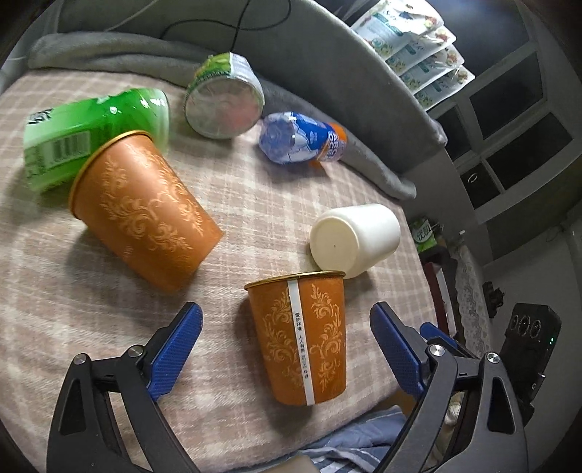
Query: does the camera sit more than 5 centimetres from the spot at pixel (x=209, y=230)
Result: Yes
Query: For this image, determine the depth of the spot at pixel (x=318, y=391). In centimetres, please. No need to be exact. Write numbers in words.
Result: Eleven centimetres
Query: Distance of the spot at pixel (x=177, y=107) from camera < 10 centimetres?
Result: No
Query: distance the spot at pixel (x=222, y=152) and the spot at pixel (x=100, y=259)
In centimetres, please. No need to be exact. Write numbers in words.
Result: Seventeen centimetres
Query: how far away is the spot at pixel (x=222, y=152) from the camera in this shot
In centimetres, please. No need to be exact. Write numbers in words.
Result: Twenty-three centimetres
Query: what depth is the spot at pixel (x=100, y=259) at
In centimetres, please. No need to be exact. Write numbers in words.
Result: Eleven centimetres
